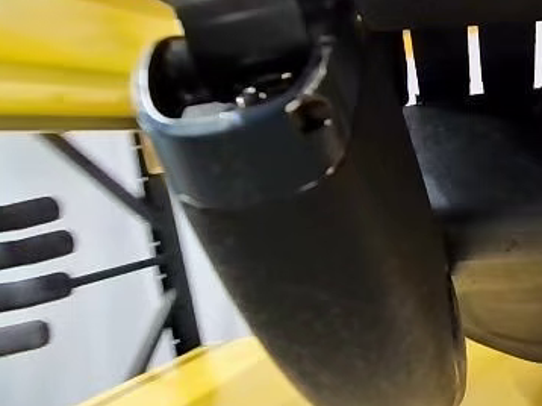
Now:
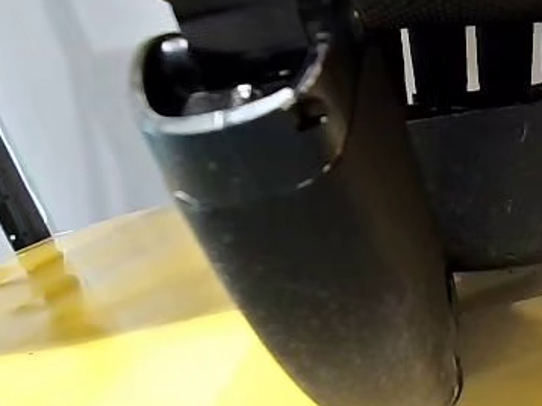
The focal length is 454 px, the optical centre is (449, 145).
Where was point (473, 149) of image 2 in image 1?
moved
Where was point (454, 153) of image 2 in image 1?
moved
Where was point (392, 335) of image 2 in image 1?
on the gripper
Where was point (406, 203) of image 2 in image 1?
on the gripper
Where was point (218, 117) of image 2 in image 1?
on the gripper
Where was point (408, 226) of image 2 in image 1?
on the gripper
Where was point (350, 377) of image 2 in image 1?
on the gripper
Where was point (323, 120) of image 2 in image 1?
on the gripper
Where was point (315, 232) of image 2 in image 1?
on the gripper
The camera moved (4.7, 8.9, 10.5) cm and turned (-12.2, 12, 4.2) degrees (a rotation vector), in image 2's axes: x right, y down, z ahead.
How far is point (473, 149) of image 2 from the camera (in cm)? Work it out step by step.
In image 1: it moved, so can't triangulate
Depth ≈ 8.5 cm
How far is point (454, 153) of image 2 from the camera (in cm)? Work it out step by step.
In image 1: it moved, so can't triangulate
Depth ≈ 8.5 cm
